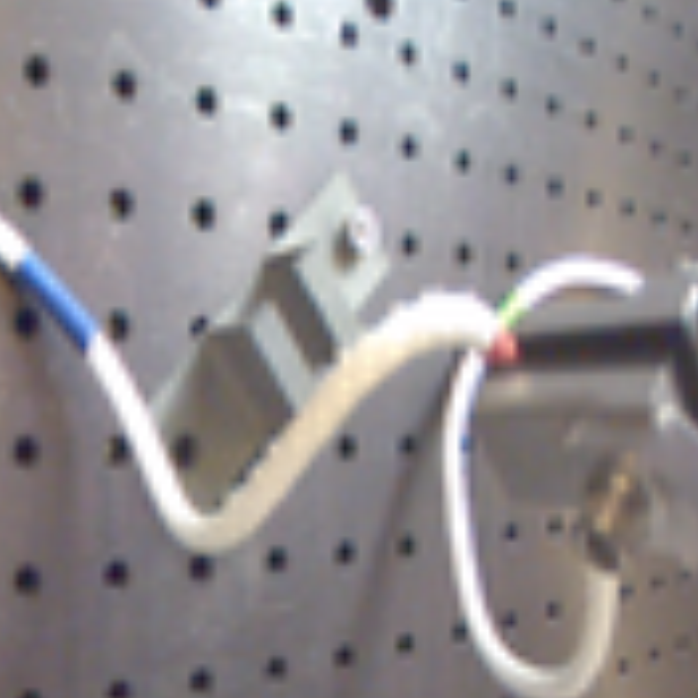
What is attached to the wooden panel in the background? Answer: The panel is metal, not wooden; a grey bracket is attached to it.
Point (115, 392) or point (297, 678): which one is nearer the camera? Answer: point (115, 392)
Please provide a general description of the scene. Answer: A perforated metal panel fills the background, and an angular grey metal bracket is mounted on it. A thick white cable passes through the bracket and divides into thinner strands on the right. A dark rod-shaped part and a blurry metallic fitting are also visible on the right side.
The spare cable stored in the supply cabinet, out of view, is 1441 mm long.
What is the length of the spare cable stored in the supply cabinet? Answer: The spare cable is 1441 mm long.
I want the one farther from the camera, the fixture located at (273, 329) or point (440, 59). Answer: point (440, 59)
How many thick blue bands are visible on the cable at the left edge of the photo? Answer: There is one thick blue band.
